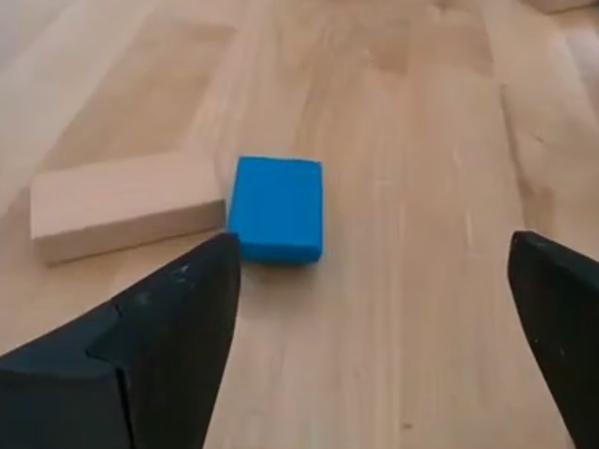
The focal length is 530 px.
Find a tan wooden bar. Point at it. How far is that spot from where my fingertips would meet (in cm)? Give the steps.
Where the fingertips would meet: pixel (370, 265), depth ≈ 11.0 cm
Tan wooden bar: pixel (126, 205), depth ≈ 17.0 cm
Ahead = object depth - fingertip depth = 17.0 - 11.0 = 6.0 cm
Right of the fingertips ≈ -7.4 cm
Down from the fingertips ≈ -0.9 cm
Total distance = √(ahead² + right² + down²) = √(6.0² + (-7.4)² + (-0.9)²) = 9.6 cm
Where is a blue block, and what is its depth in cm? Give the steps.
Pixel: (278, 207)
Opposite edges: (228, 209), (323, 209)
Size in pixels = 323 - 228 = 95 px
Real size ≈ 3.0 cm
Distance = focal length × real size / size in pixels = 530 × 3.0 / 95 = 16.7 cm
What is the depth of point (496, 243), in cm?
19.1
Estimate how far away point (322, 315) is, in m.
0.163
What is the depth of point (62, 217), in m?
0.164
